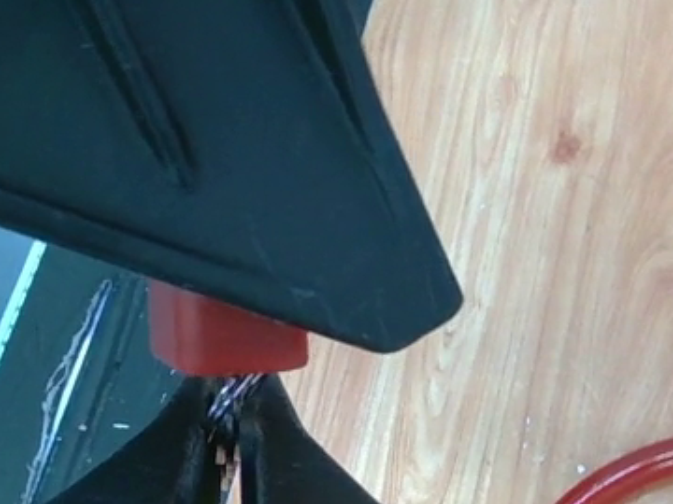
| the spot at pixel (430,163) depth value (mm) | 391 |
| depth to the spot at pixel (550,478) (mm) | 305 |
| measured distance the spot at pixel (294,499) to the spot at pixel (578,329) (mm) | 266 |
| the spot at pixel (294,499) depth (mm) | 83 |
